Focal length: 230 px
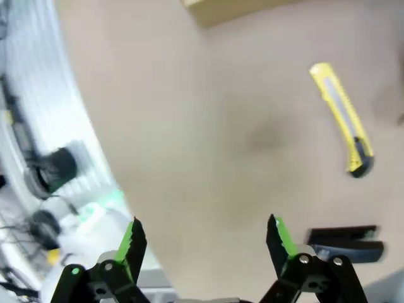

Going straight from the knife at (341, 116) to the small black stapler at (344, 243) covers 0.161 metres.
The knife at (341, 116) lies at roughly 0.219 metres from the camera.
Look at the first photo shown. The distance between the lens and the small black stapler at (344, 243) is 0.245 metres.
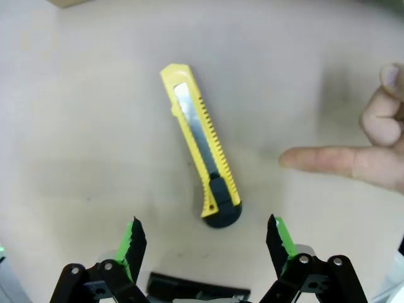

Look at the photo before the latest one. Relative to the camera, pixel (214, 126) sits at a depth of 0.246 metres.
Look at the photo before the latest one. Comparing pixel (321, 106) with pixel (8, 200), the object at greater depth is pixel (8, 200).
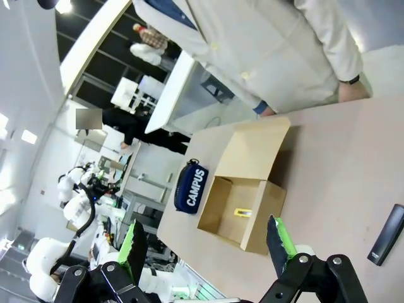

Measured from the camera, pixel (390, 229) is 0.287 metres away.
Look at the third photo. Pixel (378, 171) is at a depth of 0.385 metres.
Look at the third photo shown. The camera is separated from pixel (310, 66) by 0.536 metres.
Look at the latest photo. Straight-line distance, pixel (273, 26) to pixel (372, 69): 1.268 metres.
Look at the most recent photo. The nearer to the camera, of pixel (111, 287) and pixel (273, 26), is pixel (111, 287).
